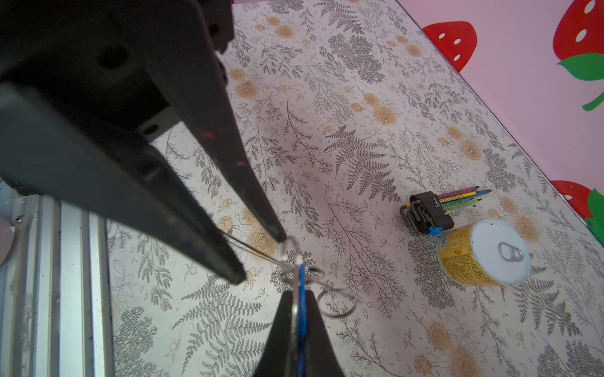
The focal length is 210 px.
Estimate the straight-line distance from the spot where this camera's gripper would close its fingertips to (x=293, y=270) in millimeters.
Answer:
192

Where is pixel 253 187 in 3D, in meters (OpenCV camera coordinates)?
(-0.017, 0.001, 0.078)

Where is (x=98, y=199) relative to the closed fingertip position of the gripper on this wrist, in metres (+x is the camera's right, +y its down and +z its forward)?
(-0.053, -0.047, -0.037)

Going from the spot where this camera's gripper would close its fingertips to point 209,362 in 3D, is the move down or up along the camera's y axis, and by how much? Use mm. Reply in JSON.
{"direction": "down", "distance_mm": 133}

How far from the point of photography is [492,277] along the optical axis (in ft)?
0.809

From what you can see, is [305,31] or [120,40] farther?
[305,31]

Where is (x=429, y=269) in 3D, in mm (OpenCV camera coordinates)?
(186, 115, 300)

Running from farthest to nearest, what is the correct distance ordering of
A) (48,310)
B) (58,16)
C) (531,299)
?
(531,299), (48,310), (58,16)

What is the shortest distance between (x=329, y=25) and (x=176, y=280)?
56.3 cm

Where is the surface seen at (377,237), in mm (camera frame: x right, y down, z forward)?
(116, 74, 309)

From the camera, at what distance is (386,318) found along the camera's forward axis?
0.269m

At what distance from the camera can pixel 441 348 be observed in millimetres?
263

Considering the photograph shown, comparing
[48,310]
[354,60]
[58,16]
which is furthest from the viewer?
[354,60]

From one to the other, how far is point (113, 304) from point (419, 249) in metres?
0.396

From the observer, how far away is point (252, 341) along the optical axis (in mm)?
243

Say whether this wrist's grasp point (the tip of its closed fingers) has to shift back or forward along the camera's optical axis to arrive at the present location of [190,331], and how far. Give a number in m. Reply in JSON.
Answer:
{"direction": "forward", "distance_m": 0.145}

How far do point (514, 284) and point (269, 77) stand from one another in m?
0.460

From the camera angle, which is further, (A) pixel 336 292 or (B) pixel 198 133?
(A) pixel 336 292

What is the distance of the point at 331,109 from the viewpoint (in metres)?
0.396

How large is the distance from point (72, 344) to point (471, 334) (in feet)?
1.532

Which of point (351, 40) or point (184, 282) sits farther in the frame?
point (351, 40)

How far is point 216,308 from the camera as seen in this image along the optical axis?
0.823 feet

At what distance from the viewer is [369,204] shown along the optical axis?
0.329 meters

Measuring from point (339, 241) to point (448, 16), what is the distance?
578 millimetres

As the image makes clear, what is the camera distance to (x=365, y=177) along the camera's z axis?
0.346m

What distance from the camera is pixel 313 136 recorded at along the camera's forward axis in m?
0.367

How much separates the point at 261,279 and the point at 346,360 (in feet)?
0.434
